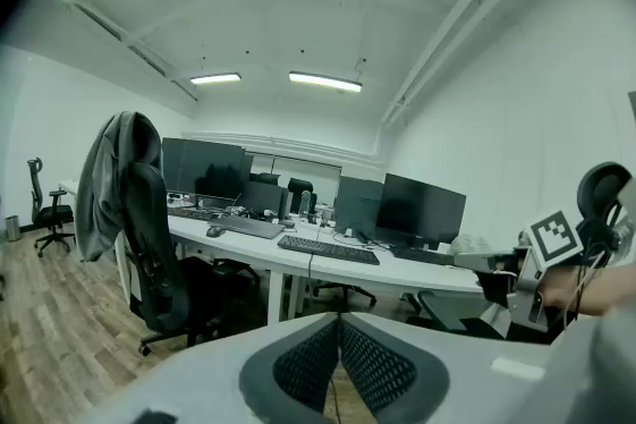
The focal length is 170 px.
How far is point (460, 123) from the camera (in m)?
1.468
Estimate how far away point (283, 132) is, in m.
3.432
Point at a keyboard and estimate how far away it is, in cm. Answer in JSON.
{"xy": [328, 251], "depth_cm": 71.5}
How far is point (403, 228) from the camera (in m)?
1.067
